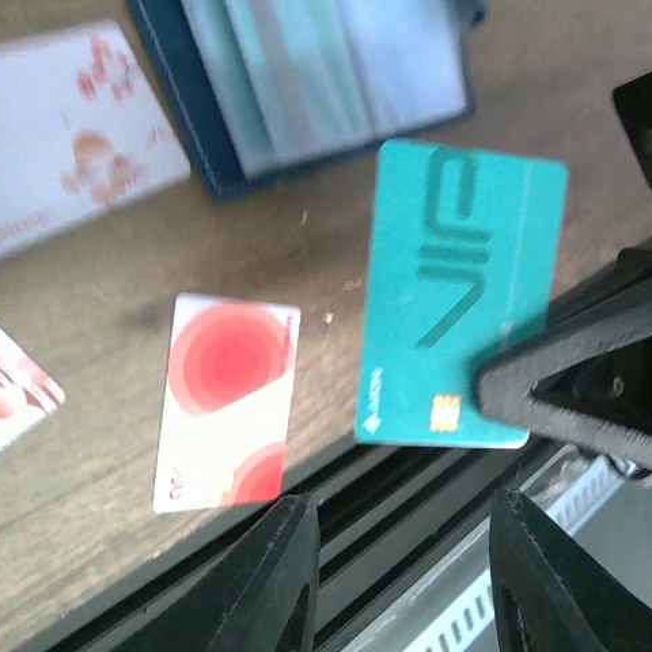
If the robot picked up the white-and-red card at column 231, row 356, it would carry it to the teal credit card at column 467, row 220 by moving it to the right in the frame.
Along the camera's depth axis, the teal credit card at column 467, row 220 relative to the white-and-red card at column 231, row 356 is closer.
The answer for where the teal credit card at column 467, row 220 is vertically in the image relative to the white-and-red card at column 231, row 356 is up.
